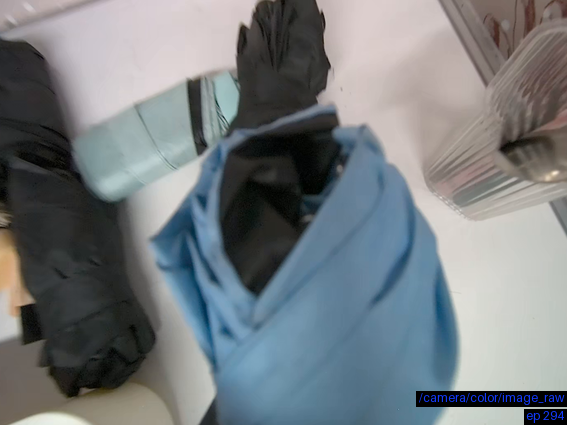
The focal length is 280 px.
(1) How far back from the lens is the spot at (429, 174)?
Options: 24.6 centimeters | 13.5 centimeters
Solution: 24.6 centimeters
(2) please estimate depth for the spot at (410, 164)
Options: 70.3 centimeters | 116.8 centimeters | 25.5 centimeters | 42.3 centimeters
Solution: 25.5 centimeters
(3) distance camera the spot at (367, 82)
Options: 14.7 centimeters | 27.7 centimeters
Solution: 27.7 centimeters
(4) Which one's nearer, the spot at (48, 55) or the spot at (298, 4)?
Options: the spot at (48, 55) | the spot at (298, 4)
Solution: the spot at (298, 4)
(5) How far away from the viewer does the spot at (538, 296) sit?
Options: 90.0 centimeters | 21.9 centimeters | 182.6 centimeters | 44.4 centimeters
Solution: 21.9 centimeters
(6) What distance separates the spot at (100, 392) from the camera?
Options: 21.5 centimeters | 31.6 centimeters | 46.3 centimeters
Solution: 21.5 centimeters
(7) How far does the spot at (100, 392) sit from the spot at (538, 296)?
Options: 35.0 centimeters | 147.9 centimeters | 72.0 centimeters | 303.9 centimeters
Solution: 35.0 centimeters
